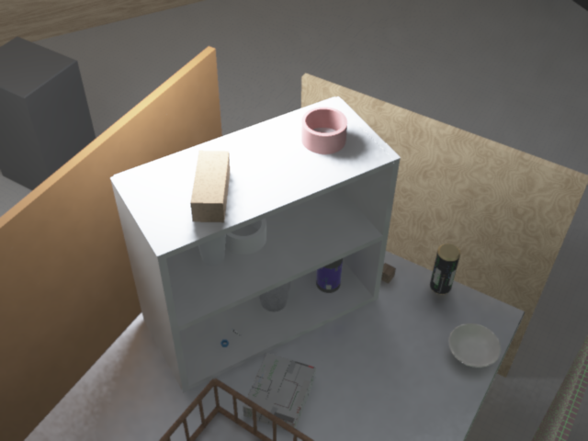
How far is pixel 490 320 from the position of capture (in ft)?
5.68

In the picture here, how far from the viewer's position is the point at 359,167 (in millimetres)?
1420

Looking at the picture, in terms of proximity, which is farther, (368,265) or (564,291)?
(564,291)

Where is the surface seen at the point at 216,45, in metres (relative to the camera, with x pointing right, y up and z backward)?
(-0.392, 0.885, -3.713)

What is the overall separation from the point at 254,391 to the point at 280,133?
54.3cm

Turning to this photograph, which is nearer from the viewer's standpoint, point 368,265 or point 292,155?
point 292,155

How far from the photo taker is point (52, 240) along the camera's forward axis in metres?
1.50

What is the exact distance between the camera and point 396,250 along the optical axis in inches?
90.32

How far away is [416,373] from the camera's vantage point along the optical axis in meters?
1.63

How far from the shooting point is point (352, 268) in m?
1.80

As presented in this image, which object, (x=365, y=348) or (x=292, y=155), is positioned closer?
(x=292, y=155)

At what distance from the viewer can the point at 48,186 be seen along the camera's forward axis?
1.43m

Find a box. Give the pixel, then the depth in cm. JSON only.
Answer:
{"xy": [210, 186], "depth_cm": 130.8}

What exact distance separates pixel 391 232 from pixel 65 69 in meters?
1.34

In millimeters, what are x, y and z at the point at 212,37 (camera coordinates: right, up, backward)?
(-417, 939, -3764)

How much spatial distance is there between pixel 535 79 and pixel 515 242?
5.889ft

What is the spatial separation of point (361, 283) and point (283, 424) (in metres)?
0.48

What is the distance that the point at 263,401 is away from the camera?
1.53 meters
